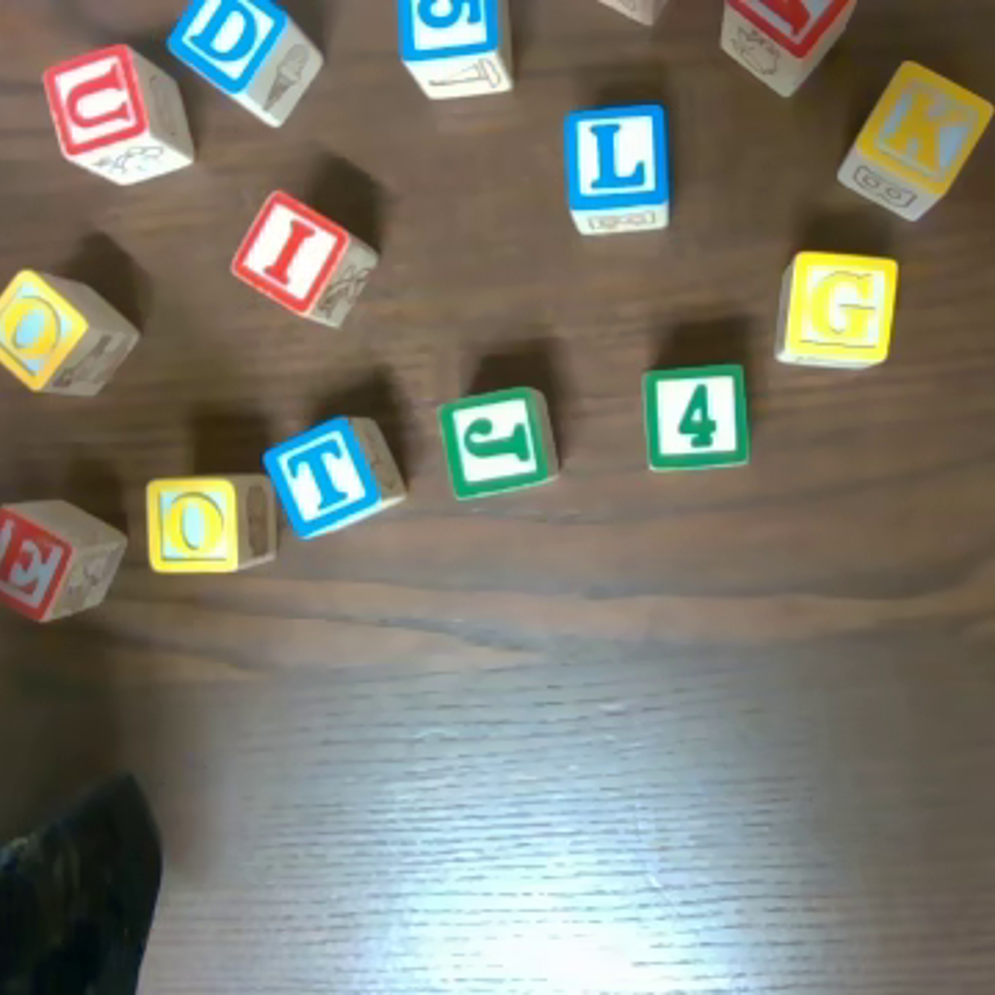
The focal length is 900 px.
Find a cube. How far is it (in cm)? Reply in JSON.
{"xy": [53, 333], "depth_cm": 28.8}
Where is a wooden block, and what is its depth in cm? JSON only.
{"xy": [53, 551], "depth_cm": 29.1}
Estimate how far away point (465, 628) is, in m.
0.31
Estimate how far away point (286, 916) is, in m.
0.32
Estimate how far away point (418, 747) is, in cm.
31.5
